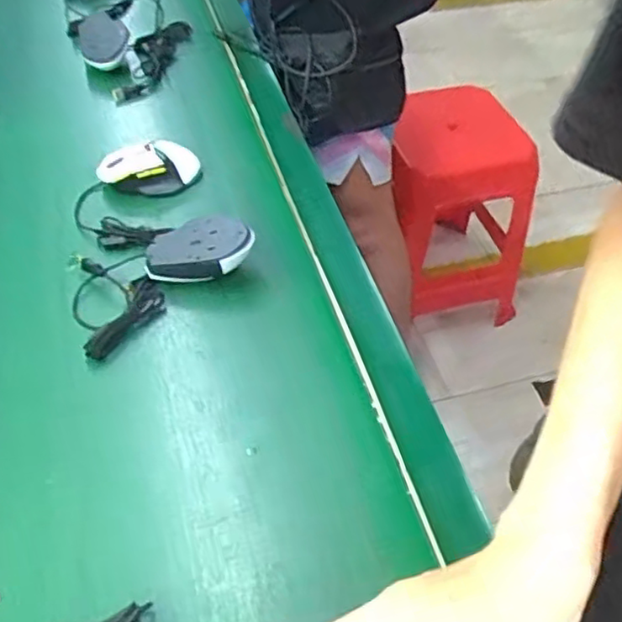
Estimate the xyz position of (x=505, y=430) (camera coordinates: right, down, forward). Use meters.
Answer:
(0.417, 0.257, 1.416)

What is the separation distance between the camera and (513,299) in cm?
159.0

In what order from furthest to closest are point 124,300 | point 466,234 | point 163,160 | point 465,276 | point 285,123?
1. point 466,234
2. point 465,276
3. point 285,123
4. point 163,160
5. point 124,300

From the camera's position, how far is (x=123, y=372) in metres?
0.632

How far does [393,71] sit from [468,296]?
0.629 m

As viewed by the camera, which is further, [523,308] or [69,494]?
[523,308]

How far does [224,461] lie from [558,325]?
3.827 ft

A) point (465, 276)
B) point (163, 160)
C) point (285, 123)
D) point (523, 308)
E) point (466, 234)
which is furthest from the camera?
point (466, 234)

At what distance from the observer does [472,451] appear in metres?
1.393

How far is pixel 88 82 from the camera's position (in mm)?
944

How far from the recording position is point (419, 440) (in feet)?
2.019

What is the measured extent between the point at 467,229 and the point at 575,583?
5.270 feet

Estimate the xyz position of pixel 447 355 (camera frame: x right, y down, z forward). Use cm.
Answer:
(31.9, 10.3, 154.1)

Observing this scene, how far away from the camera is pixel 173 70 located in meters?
0.956

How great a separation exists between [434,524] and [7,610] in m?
0.340

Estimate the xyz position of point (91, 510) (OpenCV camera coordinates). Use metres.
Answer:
(-0.184, 0.167, 0.553)

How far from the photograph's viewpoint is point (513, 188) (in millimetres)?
1371

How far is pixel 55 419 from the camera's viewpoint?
599 millimetres

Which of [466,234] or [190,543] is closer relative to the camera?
[190,543]

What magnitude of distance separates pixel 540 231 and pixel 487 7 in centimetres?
123.6

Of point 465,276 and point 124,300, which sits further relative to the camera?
point 465,276

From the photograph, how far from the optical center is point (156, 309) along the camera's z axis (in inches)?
27.24

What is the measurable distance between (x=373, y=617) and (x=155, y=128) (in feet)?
2.379
